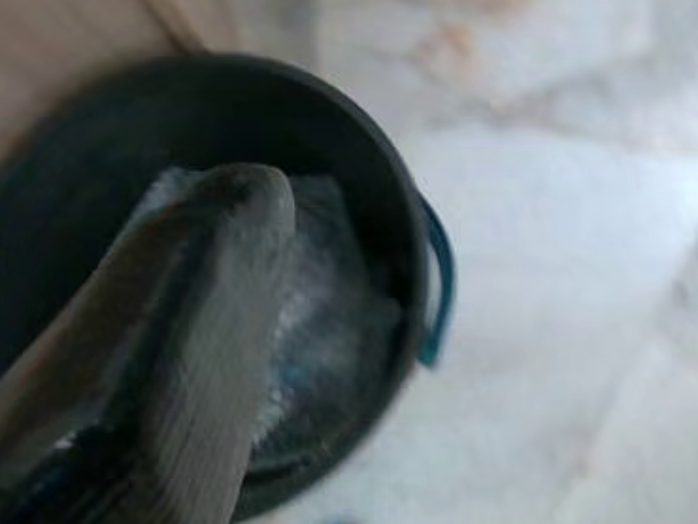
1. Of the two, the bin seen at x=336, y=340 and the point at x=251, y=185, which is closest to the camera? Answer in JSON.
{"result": "point at x=251, y=185"}
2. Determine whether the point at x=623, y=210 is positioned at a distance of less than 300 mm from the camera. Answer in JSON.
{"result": false}
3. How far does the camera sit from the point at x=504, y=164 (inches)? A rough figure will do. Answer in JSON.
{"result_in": 29}
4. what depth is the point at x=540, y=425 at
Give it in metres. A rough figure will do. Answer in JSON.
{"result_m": 0.68}
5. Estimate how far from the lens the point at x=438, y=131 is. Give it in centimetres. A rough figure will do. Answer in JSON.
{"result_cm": 75}
